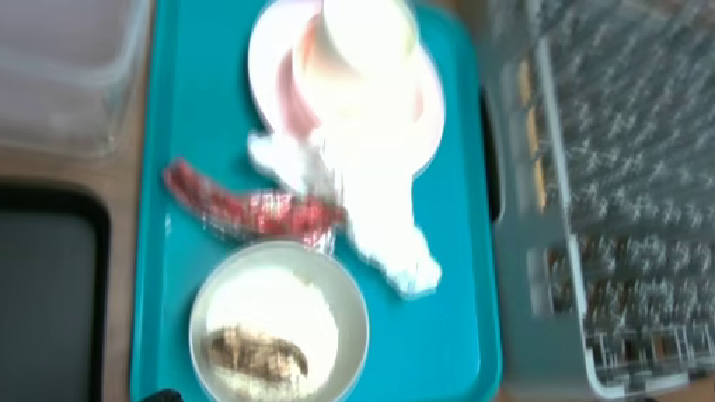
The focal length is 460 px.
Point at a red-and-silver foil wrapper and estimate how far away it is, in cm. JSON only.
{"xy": [260, 215], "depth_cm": 32.9}
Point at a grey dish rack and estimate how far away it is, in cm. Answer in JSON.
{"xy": [649, 203], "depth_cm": 54.8}
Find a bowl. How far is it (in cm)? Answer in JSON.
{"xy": [285, 257], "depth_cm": 33.6}
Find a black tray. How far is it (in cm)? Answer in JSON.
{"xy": [32, 229], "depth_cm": 28.0}
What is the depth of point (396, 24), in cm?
33.5
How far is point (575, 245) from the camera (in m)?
0.378
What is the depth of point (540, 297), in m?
0.406
